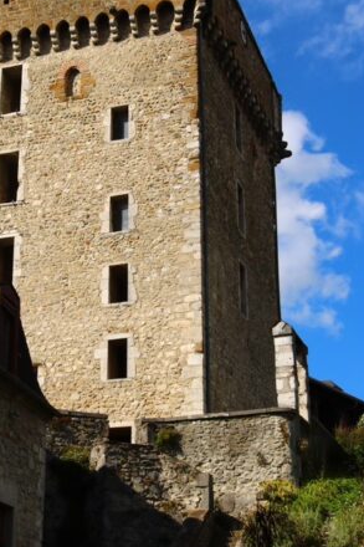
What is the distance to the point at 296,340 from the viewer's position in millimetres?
22420

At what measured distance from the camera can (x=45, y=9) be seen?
85.0 ft

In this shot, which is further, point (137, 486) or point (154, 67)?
point (154, 67)

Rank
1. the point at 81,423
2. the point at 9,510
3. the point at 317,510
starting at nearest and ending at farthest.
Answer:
the point at 9,510 < the point at 317,510 < the point at 81,423

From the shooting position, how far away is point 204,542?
56.4 ft

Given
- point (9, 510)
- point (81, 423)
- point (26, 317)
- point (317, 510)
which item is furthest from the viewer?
point (26, 317)

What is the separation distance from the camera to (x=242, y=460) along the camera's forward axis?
61.2 feet

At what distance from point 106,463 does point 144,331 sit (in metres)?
5.03

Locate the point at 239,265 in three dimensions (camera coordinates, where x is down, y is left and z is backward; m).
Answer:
(-0.20, -1.44, -25.78)

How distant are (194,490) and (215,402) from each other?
13.2ft

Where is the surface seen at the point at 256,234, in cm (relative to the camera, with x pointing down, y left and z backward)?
(-106, -202, -2784)

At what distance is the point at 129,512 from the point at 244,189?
1174 centimetres

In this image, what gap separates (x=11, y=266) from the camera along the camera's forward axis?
24563mm

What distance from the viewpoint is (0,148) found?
2545 cm

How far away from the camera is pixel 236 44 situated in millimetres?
26903

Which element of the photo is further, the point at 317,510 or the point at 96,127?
the point at 96,127

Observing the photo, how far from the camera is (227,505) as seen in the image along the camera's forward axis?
18.3m

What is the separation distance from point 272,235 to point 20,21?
9.26 metres

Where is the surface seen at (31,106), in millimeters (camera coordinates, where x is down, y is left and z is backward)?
(-4211, 3787, -25627)

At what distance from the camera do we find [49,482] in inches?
691

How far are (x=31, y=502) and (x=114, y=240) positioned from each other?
10446 mm

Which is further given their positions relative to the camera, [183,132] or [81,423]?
[183,132]

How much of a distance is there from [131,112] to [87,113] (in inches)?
44.2
